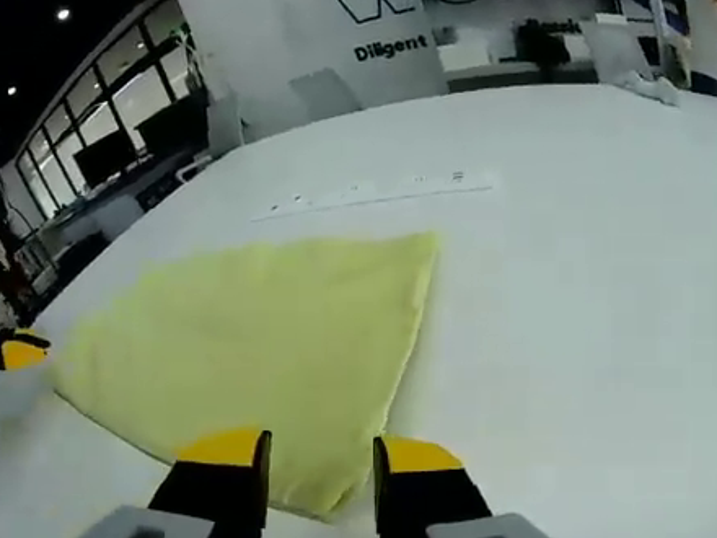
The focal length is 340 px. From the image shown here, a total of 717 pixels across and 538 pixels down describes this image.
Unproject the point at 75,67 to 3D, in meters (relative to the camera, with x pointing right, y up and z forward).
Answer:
(-3.270, 2.515, 2.522)

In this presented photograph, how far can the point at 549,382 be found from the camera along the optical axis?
0.144 m

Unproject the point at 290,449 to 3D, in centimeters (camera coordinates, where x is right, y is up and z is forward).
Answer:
(-3.1, -8.7, 14.7)

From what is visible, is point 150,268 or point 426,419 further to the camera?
point 150,268

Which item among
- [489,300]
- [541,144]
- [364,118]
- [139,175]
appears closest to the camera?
[489,300]

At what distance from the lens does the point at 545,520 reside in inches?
3.63

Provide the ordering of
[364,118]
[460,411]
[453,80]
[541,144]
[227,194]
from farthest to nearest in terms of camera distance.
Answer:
[453,80]
[364,118]
[227,194]
[541,144]
[460,411]

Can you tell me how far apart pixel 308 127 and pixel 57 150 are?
5388 millimetres

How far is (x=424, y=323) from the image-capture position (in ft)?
0.662

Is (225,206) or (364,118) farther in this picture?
(364,118)

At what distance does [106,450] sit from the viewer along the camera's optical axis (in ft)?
0.543

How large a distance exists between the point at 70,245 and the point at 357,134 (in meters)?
2.817

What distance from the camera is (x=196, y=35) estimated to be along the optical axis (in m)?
1.934

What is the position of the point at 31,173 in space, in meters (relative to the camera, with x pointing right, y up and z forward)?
(-5.735, 1.817, 3.857)

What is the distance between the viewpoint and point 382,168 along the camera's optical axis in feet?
1.452

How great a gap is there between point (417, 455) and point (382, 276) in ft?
0.539

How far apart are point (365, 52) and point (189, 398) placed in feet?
8.401

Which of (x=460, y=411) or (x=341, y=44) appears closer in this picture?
(x=460, y=411)

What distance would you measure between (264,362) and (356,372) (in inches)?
2.44

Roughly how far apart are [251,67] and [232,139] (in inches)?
29.64

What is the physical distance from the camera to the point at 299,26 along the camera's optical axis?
2024mm

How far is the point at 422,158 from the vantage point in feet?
1.424

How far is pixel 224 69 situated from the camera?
2093mm
